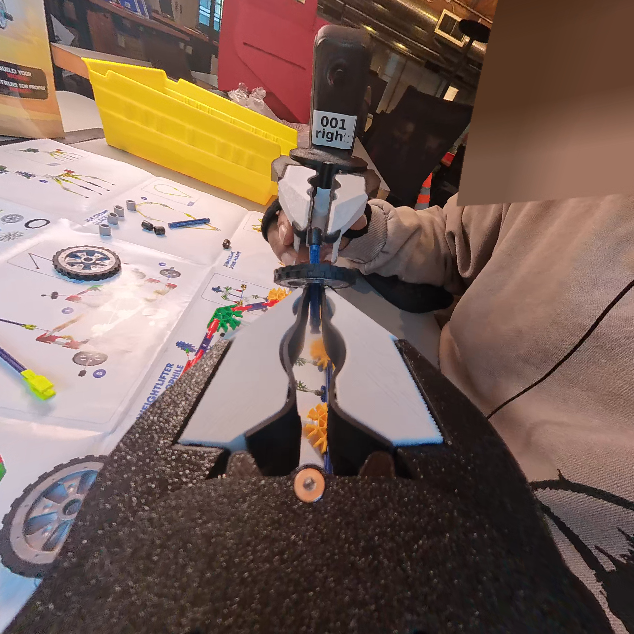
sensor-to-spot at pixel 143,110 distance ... 39.0cm
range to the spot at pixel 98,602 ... 3.9cm
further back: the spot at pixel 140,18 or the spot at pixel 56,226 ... the spot at pixel 140,18
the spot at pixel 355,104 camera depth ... 22.9cm
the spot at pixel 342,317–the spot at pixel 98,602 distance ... 9.2cm
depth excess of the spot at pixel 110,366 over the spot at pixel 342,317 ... 7.2cm
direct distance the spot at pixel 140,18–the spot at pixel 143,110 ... 284.2cm
